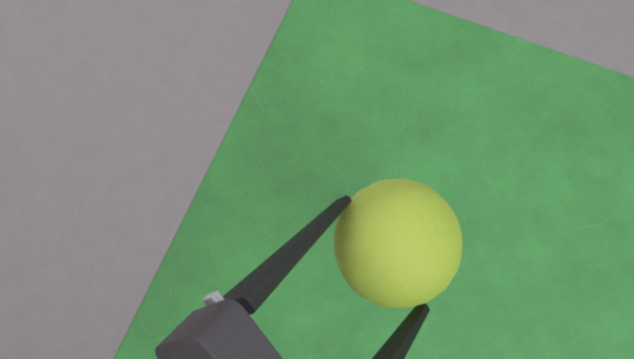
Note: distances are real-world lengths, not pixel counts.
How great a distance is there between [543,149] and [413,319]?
239mm

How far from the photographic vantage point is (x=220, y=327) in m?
0.370

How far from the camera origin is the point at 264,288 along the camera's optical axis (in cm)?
39.9

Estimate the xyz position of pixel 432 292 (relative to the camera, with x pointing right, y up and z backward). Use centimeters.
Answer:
(6.8, -6.7, -46.5)

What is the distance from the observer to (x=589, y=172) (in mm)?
639

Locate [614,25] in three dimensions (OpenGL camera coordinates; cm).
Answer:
(63.1, 32.6, -166.6)

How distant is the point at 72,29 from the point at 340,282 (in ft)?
4.103

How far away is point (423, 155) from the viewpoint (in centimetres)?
64.4

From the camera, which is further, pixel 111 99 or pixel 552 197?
pixel 111 99

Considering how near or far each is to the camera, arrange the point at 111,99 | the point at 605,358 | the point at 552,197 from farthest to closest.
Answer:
the point at 111,99 > the point at 552,197 > the point at 605,358

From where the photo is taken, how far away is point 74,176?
1.541m

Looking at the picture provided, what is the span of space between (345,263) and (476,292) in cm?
17.6

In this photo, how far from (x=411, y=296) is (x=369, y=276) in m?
0.028

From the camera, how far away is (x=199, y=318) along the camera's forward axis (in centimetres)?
38.5

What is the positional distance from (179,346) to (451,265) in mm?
173

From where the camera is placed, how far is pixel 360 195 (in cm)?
47.3

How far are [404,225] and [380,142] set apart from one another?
0.207 metres

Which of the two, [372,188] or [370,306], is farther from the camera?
[370,306]

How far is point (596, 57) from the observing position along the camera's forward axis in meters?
1.637

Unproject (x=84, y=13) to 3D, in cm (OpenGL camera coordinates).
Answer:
(-49.6, 35.4, -167.7)

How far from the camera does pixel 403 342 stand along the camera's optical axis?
0.457 metres

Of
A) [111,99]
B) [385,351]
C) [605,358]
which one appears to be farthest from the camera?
[111,99]
